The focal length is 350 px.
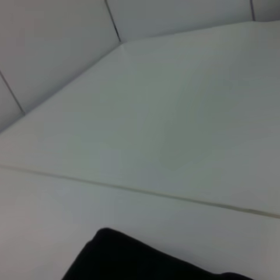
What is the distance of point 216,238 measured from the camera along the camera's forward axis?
0.338 meters

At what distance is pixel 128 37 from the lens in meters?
1.005

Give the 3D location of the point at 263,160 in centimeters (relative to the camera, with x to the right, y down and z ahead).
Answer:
(14.3, 2.4, 41.0)

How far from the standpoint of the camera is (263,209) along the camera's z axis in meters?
0.350

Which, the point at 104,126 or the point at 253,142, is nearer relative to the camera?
the point at 253,142

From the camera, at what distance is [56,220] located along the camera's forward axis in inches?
17.40

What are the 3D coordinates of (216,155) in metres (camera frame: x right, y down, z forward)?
(0.097, 0.020, 0.448)

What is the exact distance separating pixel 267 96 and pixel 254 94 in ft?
0.074

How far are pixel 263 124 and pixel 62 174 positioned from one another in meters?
0.297

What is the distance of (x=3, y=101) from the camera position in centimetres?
79.4

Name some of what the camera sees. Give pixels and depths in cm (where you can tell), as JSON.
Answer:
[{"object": "pale table", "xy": [184, 128], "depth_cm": 53.0}, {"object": "shirt", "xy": [125, 259]}]

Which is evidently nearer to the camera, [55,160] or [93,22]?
[55,160]

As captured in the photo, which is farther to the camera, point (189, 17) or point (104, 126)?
point (189, 17)

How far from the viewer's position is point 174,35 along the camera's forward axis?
0.931 metres

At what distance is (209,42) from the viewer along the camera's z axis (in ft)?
2.654

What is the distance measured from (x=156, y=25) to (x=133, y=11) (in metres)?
0.073

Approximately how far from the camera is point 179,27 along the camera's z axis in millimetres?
910
